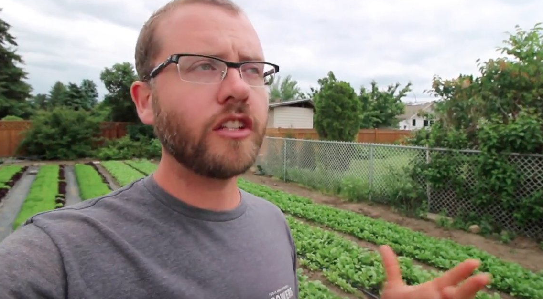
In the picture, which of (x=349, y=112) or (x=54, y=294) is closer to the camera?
(x=54, y=294)

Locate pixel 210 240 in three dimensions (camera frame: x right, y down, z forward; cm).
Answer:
(-17, 25, 100)

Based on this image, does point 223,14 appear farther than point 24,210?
No

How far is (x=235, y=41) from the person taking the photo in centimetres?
106

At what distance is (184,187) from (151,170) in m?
13.2

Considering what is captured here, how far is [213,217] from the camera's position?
1.05 metres

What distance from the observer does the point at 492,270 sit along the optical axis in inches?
164

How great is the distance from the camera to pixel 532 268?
4.59 metres

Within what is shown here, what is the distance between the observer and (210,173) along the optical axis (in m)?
1.01

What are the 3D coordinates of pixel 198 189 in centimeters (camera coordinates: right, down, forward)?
(-21, 11, 104)

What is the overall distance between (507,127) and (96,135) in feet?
66.8

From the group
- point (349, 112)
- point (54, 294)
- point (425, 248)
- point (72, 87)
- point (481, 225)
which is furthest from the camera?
point (72, 87)

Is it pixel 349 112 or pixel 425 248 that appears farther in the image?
pixel 349 112

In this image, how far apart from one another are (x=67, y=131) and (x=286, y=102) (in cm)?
1259

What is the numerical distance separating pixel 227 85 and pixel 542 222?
258 inches

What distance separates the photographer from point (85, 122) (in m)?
20.1

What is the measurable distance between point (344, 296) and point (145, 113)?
3.22m

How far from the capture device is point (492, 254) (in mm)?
5082

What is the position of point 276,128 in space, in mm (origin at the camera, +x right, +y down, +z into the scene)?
(270, -1028, 18438)

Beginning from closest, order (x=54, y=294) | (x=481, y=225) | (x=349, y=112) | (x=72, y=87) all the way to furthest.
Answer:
1. (x=54, y=294)
2. (x=481, y=225)
3. (x=349, y=112)
4. (x=72, y=87)

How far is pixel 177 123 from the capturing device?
971 millimetres

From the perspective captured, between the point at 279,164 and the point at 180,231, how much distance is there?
11.4m

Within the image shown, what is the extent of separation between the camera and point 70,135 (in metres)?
19.3
